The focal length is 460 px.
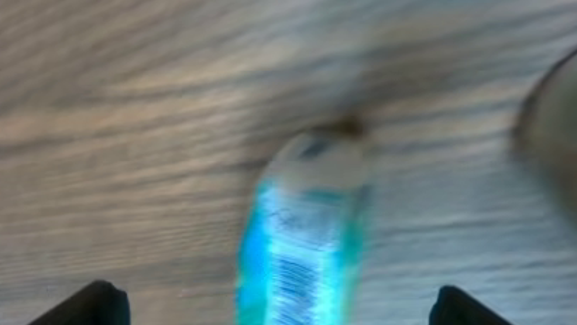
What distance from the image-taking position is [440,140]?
0.15 meters

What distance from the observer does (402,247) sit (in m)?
0.16

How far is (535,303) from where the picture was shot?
15.8cm

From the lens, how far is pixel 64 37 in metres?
0.17

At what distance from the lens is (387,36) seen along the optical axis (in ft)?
0.47

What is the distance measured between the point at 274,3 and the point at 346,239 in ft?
0.27

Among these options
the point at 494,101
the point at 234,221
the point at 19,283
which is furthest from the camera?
the point at 19,283

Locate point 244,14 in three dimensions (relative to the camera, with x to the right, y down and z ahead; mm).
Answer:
(-15, -50, 152)

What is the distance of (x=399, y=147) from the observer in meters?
0.15

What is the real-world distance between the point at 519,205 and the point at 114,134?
0.14 meters

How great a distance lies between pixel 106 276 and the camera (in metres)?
0.19

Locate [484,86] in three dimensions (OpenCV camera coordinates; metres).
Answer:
(0.061, -0.024, 0.143)

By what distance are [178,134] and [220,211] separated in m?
0.03

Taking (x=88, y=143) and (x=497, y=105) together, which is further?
(x=88, y=143)

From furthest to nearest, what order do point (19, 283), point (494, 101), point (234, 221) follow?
point (19, 283) > point (234, 221) > point (494, 101)

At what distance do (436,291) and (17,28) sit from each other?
18.4 cm

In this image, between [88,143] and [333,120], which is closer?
[333,120]

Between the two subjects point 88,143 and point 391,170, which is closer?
point 391,170

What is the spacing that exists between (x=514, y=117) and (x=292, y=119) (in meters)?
0.07

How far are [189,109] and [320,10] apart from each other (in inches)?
2.28

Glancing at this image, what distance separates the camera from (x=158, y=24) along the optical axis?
0.16 meters

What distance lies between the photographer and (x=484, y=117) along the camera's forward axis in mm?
145

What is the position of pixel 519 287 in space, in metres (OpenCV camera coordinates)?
(0.078, 0.042, 0.157)
